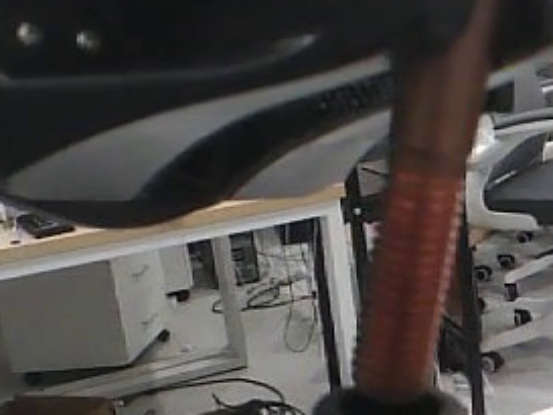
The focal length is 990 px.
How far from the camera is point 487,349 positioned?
2799 millimetres

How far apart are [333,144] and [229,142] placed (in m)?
0.015

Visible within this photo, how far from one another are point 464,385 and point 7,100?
253.0 centimetres

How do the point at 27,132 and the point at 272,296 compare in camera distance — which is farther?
the point at 272,296

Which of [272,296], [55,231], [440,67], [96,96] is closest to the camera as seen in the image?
[440,67]

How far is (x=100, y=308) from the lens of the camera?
3.085 metres

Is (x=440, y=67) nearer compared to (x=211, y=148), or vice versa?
(x=440, y=67)

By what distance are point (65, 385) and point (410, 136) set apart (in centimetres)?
309.5

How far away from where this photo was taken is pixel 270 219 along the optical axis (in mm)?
1838

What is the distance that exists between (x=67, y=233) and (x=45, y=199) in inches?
65.11

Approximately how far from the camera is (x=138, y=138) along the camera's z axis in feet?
0.435

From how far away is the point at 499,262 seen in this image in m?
3.384

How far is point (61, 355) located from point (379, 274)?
123.99 inches

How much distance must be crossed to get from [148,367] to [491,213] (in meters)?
1.176

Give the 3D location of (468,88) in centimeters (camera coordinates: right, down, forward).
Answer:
(2.0, -1.2, 10.2)

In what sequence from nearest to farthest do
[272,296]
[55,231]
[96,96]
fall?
[96,96]
[55,231]
[272,296]

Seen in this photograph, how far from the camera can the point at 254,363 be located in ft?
9.903

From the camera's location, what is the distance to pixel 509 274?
10.407ft

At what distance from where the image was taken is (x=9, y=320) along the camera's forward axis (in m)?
3.157

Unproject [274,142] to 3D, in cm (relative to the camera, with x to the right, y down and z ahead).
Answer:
(0.0, -0.9, 13.9)

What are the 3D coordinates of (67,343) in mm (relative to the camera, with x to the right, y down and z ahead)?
(-637, 420, 3134)

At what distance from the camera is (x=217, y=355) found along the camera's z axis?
3.069 meters
